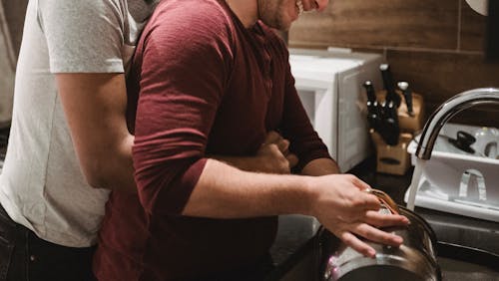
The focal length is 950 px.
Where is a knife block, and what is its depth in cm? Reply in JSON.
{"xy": [404, 114], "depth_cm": 236.0}
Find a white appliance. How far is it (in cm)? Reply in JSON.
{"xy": [337, 99], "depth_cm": 226.4}
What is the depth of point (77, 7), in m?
1.50
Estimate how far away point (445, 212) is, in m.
2.11
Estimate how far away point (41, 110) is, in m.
1.66
